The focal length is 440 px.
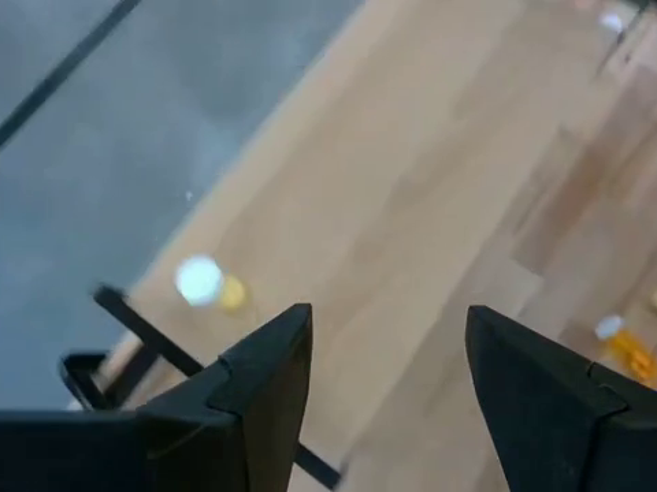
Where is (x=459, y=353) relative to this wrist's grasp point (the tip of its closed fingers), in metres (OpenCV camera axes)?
(0.114, 0.087, 0.326)

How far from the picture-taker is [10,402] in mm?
1366

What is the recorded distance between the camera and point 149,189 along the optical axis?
1.484 meters

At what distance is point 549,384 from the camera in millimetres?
68

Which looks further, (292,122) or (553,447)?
(292,122)

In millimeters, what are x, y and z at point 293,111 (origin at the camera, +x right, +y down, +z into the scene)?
(-28, -109, 362)

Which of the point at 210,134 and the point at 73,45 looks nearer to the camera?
the point at 210,134

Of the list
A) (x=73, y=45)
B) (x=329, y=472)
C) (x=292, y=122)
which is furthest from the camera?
(x=73, y=45)

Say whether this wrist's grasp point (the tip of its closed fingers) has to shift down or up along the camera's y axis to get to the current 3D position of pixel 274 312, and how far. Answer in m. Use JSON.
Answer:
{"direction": "down", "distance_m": 0.027}

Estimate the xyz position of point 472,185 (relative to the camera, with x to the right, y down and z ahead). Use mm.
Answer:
(108, -46, 325)

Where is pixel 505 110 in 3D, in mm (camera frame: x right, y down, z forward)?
(139, -107, 339)

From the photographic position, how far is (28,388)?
1.370 meters

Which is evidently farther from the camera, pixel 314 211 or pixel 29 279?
pixel 29 279

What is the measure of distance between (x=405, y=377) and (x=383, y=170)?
21.6cm

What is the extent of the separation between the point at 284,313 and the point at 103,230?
5.074ft

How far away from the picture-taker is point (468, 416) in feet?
1.372

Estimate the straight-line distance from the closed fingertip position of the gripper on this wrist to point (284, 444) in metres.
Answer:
0.042

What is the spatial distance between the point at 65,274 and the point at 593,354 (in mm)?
1501

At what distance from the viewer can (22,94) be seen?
164.4cm

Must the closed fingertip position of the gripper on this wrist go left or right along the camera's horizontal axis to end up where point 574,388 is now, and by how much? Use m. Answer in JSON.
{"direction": "right", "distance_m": 0.019}

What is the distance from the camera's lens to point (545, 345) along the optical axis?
0.080 meters

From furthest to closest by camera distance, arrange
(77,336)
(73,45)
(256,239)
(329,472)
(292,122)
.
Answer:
(73,45) → (77,336) → (292,122) → (256,239) → (329,472)

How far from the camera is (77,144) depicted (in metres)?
1.560

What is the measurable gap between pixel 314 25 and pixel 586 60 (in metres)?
1.396

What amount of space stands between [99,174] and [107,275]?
351mm

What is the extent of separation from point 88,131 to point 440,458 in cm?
159.5

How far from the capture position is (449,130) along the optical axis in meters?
0.339
